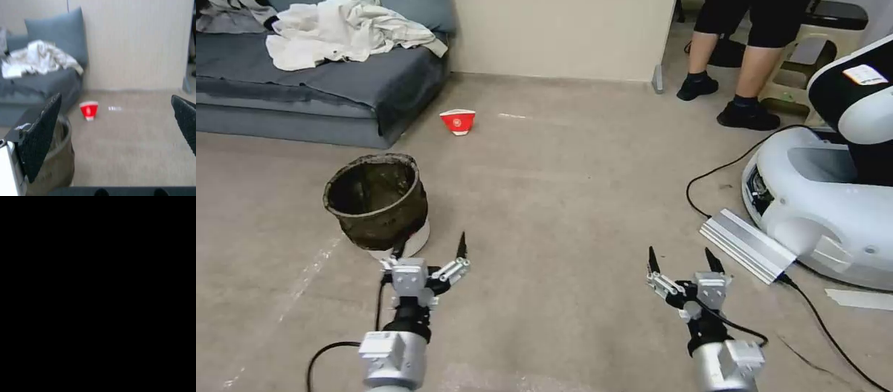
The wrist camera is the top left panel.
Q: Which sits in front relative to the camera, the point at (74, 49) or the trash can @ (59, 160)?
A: trash can @ (59, 160)
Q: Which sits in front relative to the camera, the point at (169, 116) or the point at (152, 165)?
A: point at (152, 165)
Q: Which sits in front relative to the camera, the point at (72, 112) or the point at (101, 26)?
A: point at (72, 112)
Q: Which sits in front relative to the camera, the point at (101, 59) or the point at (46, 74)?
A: point at (46, 74)
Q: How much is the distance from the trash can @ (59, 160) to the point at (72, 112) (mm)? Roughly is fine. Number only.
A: 790
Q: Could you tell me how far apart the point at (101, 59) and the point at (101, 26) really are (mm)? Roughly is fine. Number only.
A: 265
